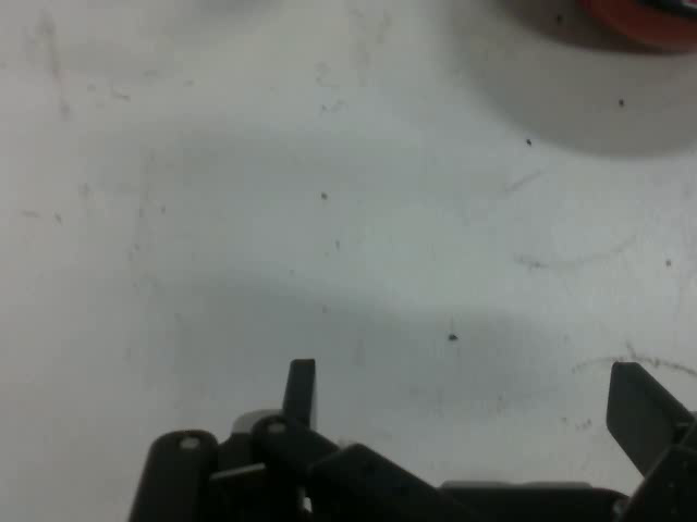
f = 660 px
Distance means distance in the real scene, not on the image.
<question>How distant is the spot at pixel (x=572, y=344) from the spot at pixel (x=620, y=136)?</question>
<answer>98 mm</answer>
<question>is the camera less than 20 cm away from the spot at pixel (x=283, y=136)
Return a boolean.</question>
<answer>False</answer>
